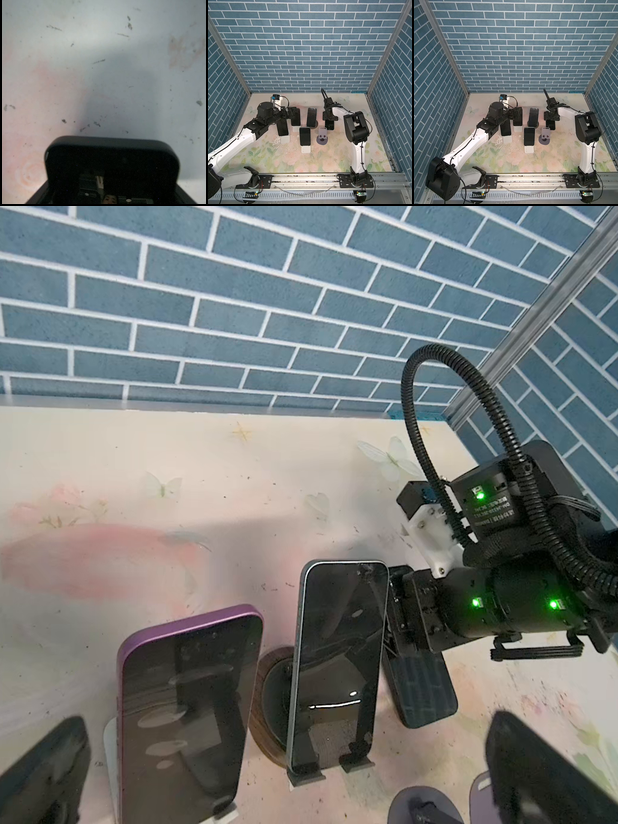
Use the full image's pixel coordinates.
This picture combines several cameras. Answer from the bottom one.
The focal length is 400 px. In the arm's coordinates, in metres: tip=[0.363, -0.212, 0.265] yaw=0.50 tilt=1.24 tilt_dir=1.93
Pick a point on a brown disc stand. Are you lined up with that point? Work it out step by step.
Brown disc stand: pixel (266, 703)
Going straight down, the gripper lands at: (157, 811)
Gap right in the picture ≈ 0.084 m
Gap up in the picture ≈ 0.076 m
Picture right, in the arm's axes = (cos(yaw), sin(yaw)) = (cos(0.50), sin(0.50)) = (0.878, 0.479)
Picture up, in the arm's axes = (-sin(yaw), cos(yaw)) = (-0.479, 0.878)
Move = gap right · picture right + gap up · picture up = 0.084 · (0.878, 0.479) + 0.076 · (-0.479, 0.878) = (0.037, 0.107) m
Goal = tip + move = (0.363, -0.212) + (0.037, 0.107) = (0.400, -0.105) m
Distance to move = √(0.037² + 0.107²) = 0.113 m
Lined up (within 0.02 m)? 0.113 ≥ 0.02, so no
